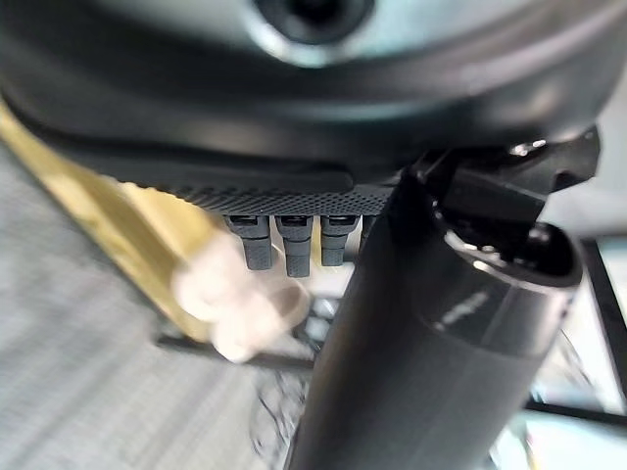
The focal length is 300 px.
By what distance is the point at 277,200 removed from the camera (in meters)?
0.081

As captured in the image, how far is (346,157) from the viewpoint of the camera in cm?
5.6

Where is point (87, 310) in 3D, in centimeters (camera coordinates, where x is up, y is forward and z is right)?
(-11.9, 52.3, -42.3)

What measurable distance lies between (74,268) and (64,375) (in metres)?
0.179

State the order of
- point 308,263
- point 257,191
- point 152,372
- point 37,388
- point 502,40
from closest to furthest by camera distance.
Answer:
point 502,40 < point 257,191 < point 308,263 < point 37,388 < point 152,372

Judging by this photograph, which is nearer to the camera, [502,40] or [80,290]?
[502,40]

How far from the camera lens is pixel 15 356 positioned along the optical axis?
44.5 cm

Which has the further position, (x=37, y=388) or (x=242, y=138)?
(x=37, y=388)

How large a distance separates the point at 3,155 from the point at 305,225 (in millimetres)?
592

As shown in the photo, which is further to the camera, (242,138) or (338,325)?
(338,325)

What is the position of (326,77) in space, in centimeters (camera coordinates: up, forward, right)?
(2.4, 4.4, 0.0)

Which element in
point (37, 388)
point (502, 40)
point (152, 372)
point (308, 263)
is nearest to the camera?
point (502, 40)

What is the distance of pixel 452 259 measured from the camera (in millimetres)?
50

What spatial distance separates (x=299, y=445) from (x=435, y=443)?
43mm

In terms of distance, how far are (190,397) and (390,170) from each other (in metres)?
0.768

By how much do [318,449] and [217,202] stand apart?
0.071 meters

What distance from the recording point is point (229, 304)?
42.5cm

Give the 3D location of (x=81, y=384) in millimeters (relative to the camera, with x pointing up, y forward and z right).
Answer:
(-244, 510, -425)

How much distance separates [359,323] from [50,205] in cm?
63.9

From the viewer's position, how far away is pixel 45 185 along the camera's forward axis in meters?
0.488

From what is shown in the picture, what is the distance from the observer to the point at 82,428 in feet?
1.663

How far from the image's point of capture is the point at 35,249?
0.472m

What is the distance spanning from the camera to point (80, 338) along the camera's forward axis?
0.513m
